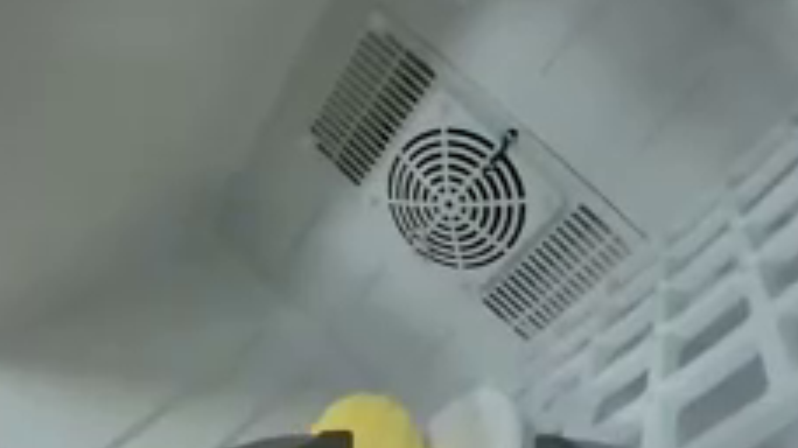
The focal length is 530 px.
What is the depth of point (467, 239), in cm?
28.7
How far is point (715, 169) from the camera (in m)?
0.228
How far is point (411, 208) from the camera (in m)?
0.295
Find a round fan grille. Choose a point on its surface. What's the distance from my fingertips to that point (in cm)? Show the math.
Where the fingertips would meet: pixel (400, 421), depth: about 10.7 cm
Round fan grille: pixel (456, 187), depth: about 27.9 cm
Forward = object depth - fingertip depth = 27.9 - 10.7 = 17.2 cm
Right of the fingertips: about 2.0 cm
Down from the fingertips: about -4.5 cm
Distance = sqrt(forward^2 + right^2 + down^2) = sqrt(17.2^2 + 2.0^2 + (-4.5)^2) = 17.9 cm
